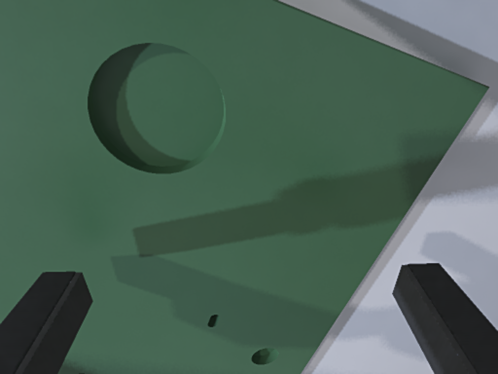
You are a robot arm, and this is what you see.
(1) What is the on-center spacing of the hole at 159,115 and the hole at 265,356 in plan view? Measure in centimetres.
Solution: approximately 12.5 cm
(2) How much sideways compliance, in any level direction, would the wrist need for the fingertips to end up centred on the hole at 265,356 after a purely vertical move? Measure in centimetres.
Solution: approximately 7.7 cm
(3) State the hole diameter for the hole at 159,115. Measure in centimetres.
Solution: approximately 3.6 cm
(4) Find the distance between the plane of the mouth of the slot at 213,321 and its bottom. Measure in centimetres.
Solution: approximately 0.5 cm
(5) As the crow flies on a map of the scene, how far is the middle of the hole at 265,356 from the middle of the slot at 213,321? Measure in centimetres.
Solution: approximately 3.9 cm
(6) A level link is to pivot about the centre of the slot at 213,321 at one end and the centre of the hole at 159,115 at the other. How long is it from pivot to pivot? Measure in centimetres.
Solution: approximately 8.9 cm
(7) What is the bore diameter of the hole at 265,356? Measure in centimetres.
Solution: approximately 1.3 cm
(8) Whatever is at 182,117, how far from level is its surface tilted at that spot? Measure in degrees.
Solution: approximately 0 deg
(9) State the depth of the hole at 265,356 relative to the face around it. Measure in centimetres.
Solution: approximately 0.5 cm
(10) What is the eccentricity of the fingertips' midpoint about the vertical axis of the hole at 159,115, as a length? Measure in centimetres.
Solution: approximately 4.8 cm
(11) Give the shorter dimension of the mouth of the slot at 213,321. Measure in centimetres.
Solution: approximately 0.4 cm
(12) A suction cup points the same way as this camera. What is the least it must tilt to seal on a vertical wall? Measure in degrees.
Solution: approximately 58 deg
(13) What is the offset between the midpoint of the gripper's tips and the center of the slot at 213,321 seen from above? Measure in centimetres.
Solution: approximately 4.5 cm
